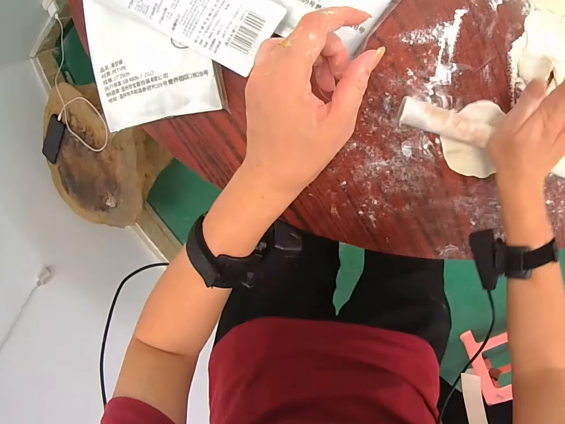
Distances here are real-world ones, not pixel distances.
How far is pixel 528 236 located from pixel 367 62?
0.23 metres

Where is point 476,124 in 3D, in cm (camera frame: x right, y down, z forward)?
(19.6, -9.5, 29.4)

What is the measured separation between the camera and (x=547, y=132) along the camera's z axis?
232mm

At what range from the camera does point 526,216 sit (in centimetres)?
26.5

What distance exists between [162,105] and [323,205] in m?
0.24

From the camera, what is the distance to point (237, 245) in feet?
0.88

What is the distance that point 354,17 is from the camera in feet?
0.62

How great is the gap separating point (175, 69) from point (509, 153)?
0.36 metres

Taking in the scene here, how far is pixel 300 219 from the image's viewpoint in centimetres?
44.9

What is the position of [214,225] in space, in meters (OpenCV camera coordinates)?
(-0.056, 0.010, 0.270)

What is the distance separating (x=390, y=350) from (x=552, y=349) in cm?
21.9

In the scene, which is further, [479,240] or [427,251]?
[427,251]

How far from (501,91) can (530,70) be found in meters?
0.04

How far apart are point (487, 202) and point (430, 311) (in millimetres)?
202

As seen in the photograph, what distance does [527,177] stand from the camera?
0.853 feet

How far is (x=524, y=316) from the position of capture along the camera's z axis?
0.26m

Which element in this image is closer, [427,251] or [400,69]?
[400,69]

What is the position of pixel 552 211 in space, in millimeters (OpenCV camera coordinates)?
(368, -3, 349)

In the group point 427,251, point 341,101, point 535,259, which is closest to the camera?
point 341,101

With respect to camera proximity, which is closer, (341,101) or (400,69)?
(341,101)

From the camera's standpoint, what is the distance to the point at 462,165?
13.52 inches

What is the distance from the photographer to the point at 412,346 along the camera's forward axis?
0.43 m

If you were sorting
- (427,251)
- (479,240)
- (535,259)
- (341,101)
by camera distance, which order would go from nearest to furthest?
1. (341,101)
2. (535,259)
3. (479,240)
4. (427,251)
